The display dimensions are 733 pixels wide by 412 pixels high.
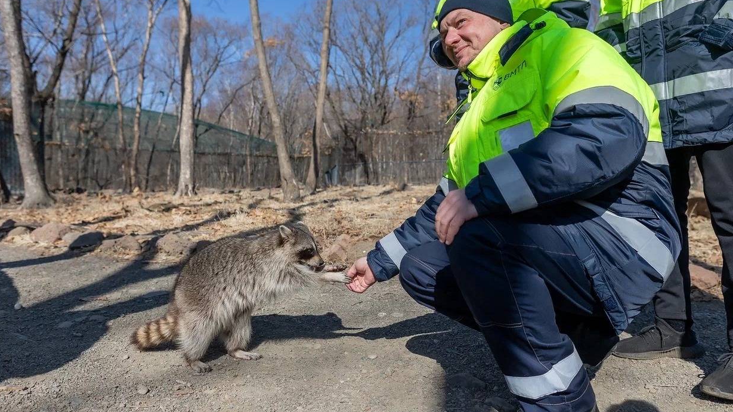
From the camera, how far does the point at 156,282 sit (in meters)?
4.54

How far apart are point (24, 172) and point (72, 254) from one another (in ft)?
16.9

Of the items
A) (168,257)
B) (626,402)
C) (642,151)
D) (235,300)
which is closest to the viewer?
(642,151)

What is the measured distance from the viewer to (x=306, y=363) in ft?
9.11

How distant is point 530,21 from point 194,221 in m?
6.59

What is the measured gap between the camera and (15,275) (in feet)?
15.6

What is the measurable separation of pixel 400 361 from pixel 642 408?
1152 mm

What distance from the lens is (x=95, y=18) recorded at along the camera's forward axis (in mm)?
21321

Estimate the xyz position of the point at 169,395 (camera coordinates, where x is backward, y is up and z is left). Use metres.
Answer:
(-2.44, -0.94, 0.98)

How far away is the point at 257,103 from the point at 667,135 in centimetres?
3108

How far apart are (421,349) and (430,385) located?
18.4 inches

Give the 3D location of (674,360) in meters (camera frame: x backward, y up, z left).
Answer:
(-2.71, -0.84, -1.68)

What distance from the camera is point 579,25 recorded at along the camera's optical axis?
100 inches

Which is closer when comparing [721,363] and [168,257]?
[721,363]

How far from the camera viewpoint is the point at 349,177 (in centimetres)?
2049

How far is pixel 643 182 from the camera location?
72.7 inches

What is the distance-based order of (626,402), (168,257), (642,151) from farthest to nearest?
(168,257) > (626,402) > (642,151)

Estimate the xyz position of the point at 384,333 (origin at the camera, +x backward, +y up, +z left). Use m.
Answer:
(-3.17, -0.82, -0.12)

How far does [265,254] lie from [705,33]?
2.76 meters

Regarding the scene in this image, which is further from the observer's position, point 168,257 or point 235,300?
point 168,257

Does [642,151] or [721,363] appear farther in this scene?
[721,363]

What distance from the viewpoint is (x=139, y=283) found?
4526 mm

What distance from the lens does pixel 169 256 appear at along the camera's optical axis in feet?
17.8
